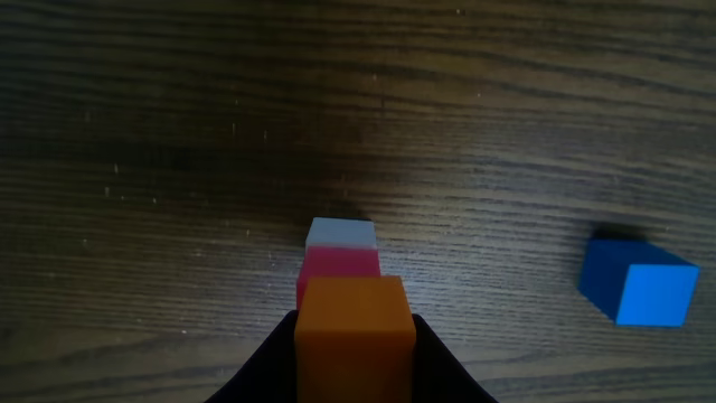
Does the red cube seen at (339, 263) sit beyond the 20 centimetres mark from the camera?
no
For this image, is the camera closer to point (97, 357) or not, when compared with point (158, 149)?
no
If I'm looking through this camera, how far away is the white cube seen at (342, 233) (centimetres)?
14.3
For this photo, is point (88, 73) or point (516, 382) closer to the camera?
point (88, 73)
